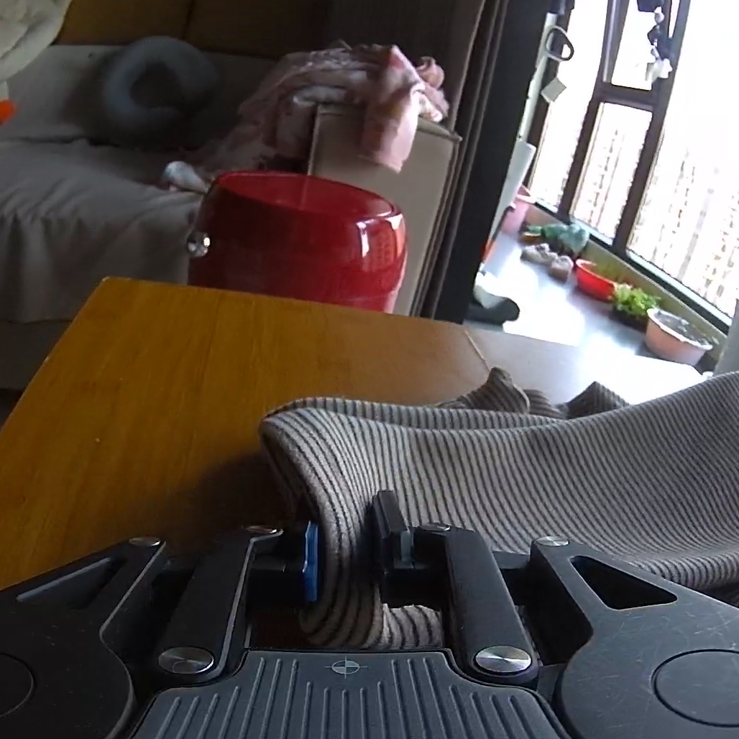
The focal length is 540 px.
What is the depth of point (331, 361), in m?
0.33
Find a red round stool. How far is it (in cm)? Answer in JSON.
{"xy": [287, 235], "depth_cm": 54.1}
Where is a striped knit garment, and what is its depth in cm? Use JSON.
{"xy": [683, 484], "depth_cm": 20.1}
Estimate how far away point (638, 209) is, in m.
2.66
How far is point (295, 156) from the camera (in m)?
0.84
